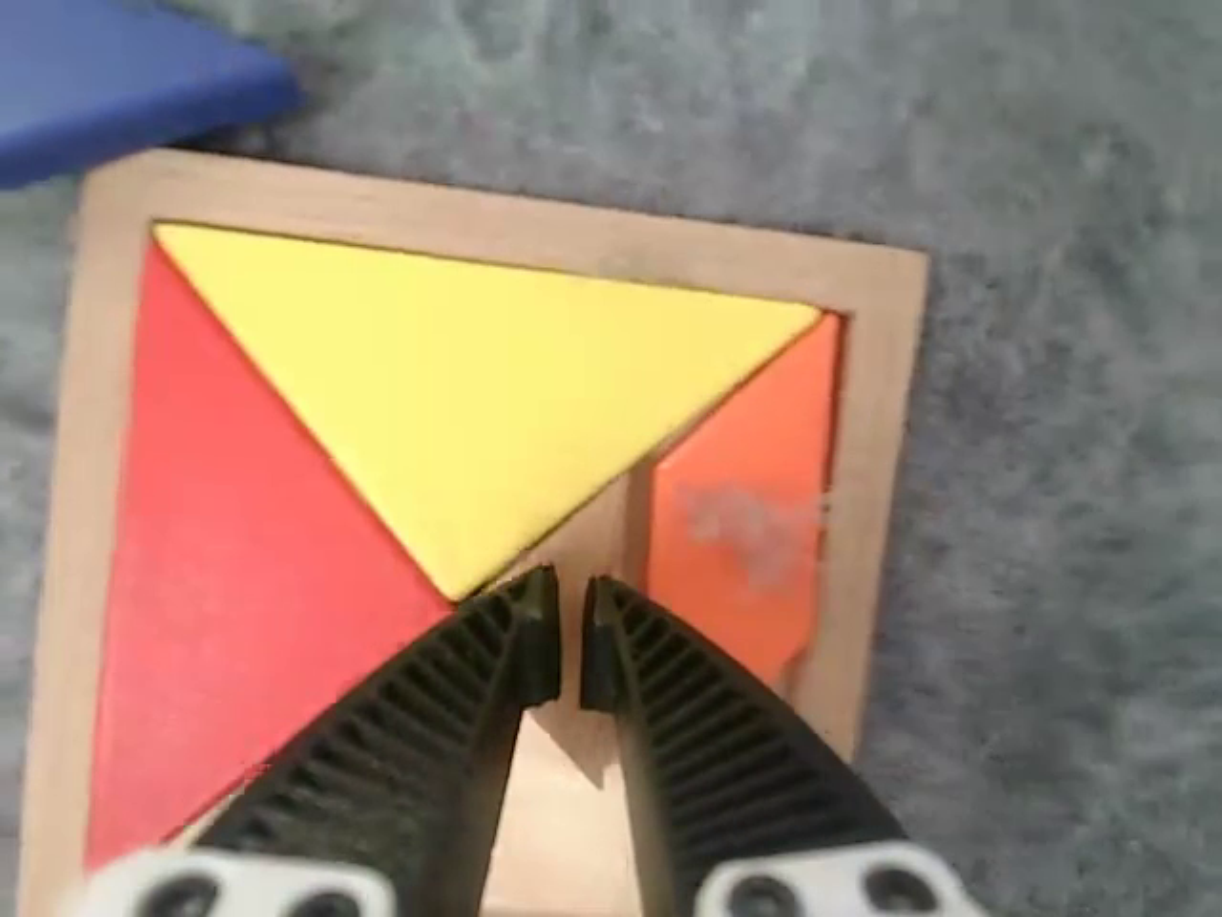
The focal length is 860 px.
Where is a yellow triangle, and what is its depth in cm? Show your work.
Position in the image: (470, 381)
Opposite edges: (445, 594), (487, 264)
Size in pixels = √((487 - 445)² + (594 - 264)²) = 333 px
Real size ≈ 4.9 cm
Distance from the camera = focal length × real size / size in pixels = 860 × 4.9 / 333 = 12.7 cm
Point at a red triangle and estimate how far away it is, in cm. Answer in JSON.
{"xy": [231, 575], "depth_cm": 12.7}
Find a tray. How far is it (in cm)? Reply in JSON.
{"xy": [573, 228], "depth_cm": 12.8}
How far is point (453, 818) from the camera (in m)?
0.084
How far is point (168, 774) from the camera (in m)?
0.129
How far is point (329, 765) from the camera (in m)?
0.088
